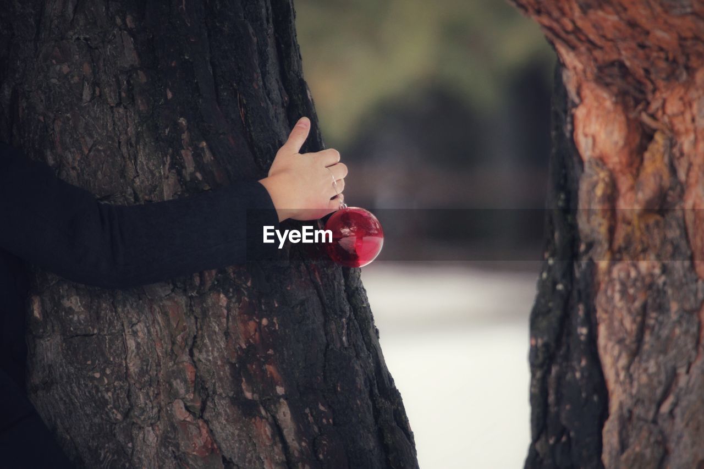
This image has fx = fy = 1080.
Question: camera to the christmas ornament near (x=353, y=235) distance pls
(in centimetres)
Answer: 122.8 centimetres

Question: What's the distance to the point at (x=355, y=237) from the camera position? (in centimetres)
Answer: 122.7 centimetres

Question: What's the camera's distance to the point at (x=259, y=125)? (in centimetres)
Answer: 129.1 centimetres

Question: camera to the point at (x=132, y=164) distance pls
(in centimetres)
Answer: 125.8 centimetres

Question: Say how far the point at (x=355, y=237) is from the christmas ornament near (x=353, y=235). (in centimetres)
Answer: 0.3 centimetres

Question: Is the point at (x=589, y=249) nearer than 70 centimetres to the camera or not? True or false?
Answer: false

